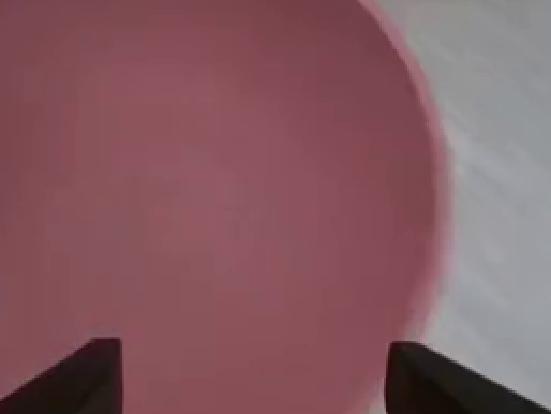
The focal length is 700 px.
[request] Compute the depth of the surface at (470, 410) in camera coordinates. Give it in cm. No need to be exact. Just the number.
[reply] 8
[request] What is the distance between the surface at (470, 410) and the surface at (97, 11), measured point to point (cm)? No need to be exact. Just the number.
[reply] 19
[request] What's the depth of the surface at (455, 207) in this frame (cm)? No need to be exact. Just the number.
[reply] 26
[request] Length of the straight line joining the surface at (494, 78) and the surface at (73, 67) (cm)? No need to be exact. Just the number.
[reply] 16
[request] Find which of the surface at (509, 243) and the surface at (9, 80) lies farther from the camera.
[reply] surface at (509, 243)
